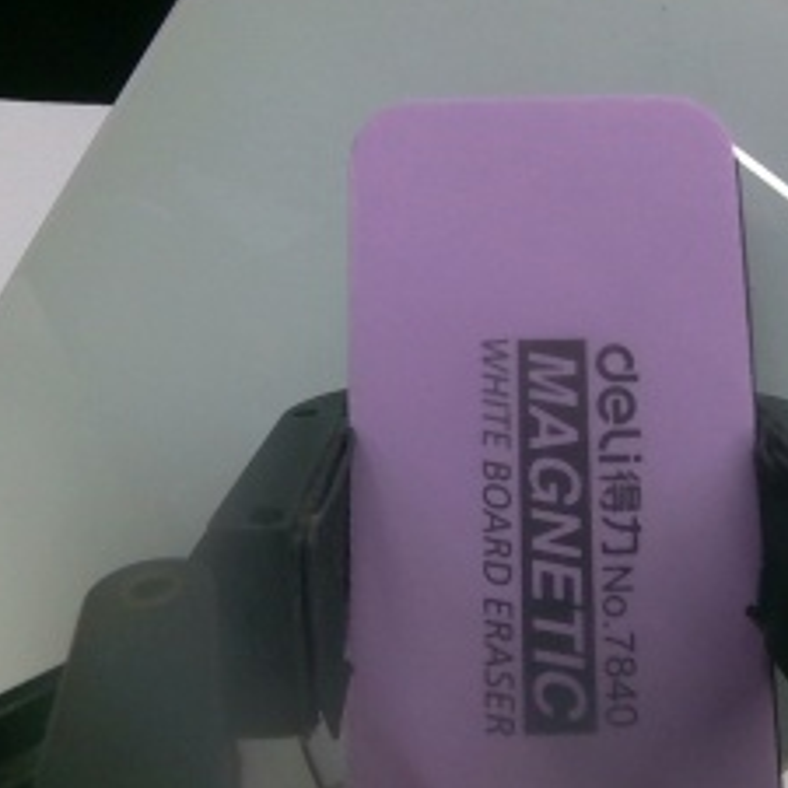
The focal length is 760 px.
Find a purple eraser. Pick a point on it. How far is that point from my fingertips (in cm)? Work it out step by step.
Where the fingertips would meet: at (538, 446), depth ≈ 11.2 cm
Purple eraser: at (558, 698), depth ≈ 8.6 cm
Ahead = object depth - fingertip depth = 8.6 - 11.2 = -2.6 cm
Right of the fingertips ≈ 0.0 cm
Down from the fingertips ≈ 2.7 cm
Distance = √(ahead² + right² + down²) = √((-2.6)² + 0.0² + 2.7²) = 3.7 cm
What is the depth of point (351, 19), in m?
0.161
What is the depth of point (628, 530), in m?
0.088
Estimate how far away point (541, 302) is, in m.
0.091
